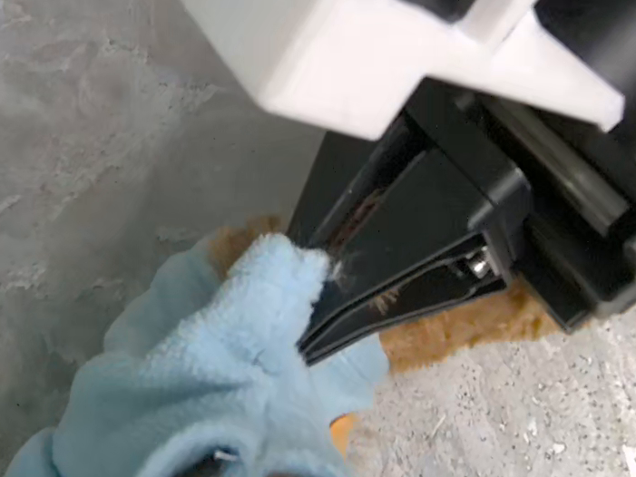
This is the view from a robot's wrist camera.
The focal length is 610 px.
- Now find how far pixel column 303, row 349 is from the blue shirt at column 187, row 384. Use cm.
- 3.8 centimetres
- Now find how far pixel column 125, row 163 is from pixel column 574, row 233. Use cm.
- 24.7 centimetres
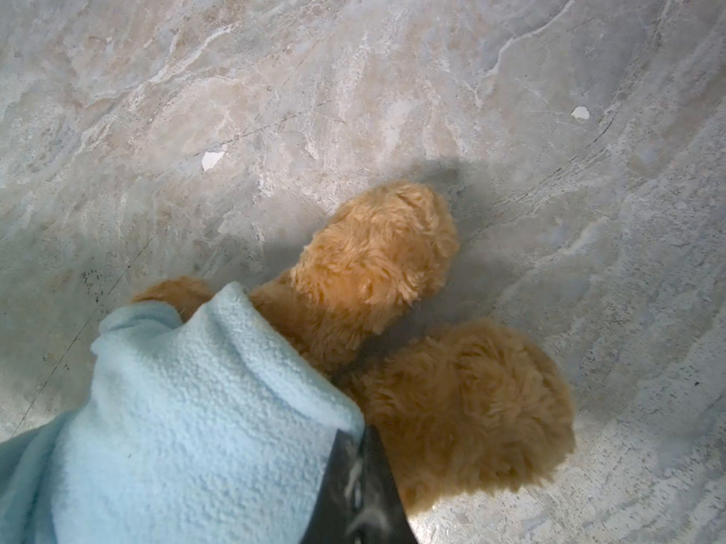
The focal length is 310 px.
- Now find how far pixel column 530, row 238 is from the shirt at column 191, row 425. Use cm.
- 17.5 centimetres
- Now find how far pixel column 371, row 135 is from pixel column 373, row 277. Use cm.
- 11.2 centimetres
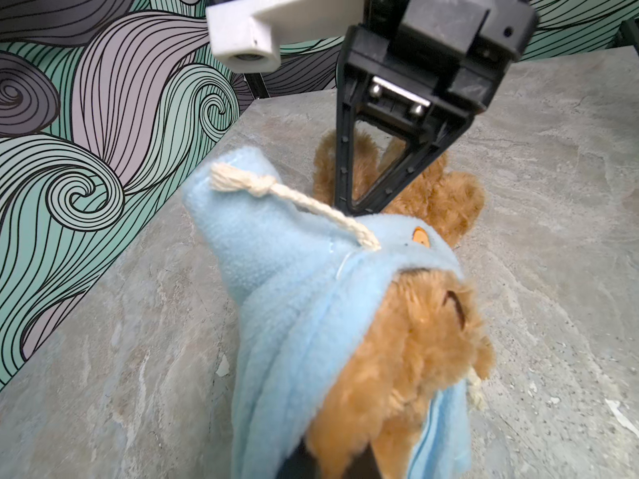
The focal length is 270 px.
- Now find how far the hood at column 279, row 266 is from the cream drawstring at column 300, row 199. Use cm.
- 2.7 centimetres
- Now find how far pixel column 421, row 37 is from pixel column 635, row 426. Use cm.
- 25.3 centimetres
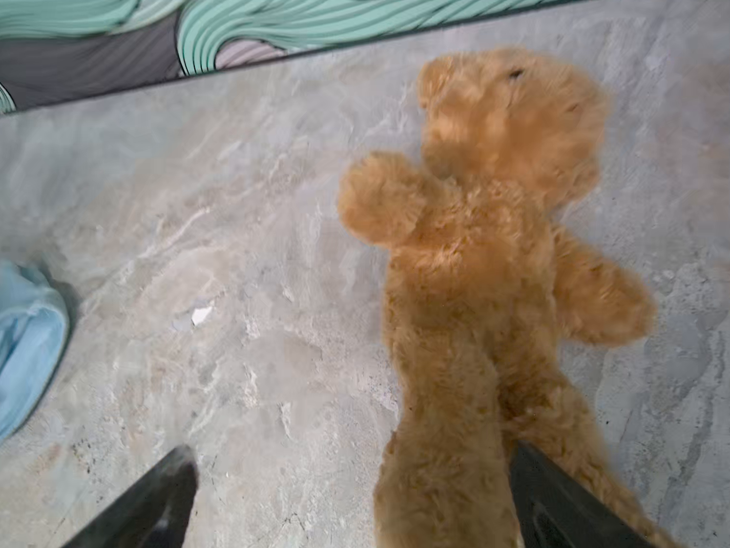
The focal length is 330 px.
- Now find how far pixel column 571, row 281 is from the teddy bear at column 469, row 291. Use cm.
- 8.2 centimetres
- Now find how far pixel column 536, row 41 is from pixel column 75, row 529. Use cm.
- 57.2 centimetres
